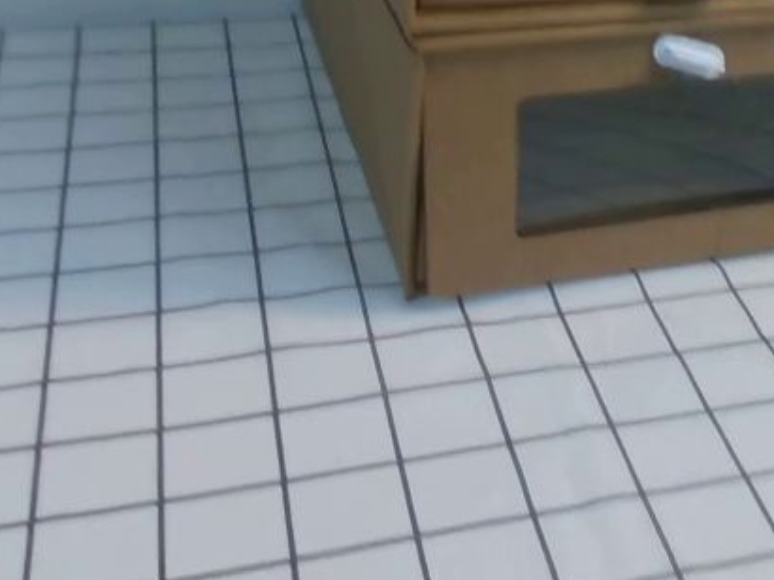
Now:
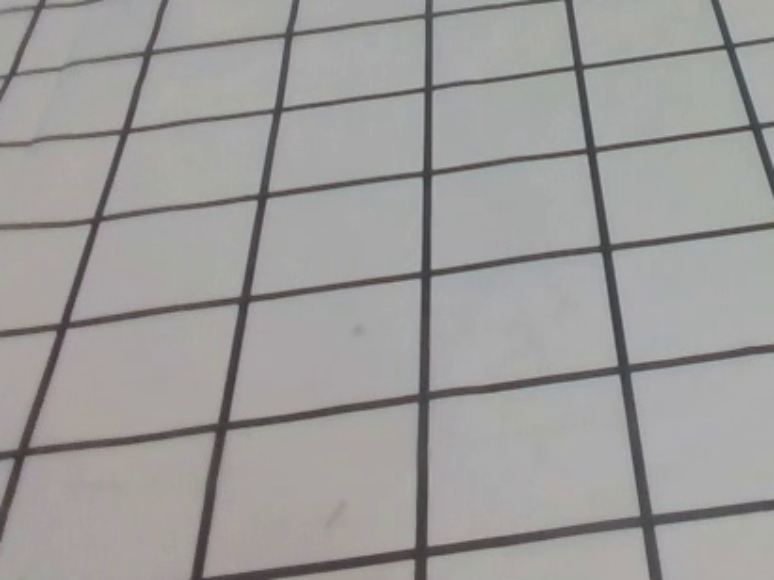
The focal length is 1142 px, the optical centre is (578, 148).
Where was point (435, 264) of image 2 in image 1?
out of view
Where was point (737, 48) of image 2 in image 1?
[289, 483]
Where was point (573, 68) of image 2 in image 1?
[156, 502]
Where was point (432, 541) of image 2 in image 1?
out of view
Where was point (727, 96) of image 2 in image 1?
[276, 531]
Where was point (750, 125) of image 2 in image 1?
[290, 558]
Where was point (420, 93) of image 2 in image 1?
[24, 526]
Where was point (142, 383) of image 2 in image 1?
out of view
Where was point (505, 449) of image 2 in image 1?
out of view
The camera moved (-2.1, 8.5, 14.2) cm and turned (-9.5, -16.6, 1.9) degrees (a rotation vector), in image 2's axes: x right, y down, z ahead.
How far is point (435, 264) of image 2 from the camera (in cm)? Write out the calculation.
Match in image 1: out of view, so can't triangulate
Depth by eye ≈ 29.2 cm
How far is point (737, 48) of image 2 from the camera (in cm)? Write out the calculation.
Match in image 1: (289, 483)
Lens distortion: small
With the camera's turn undone = (289, 483) rotated by (9.5, 16.6, -1.9) degrees = (638, 281)
Disparity in y = 281 − 48 = 233 px
Pixels from centre = 281 − 148 = 133 px
Depth = (focal length × move down − pixels from centre × move ahead) ÷ disparity = (1142 × 8.5 − 133 × 14.2) ÷ 233 = (9707 − 1888.6) ÷ 233 = 7818.4 ÷ 233 = 33.6 cm
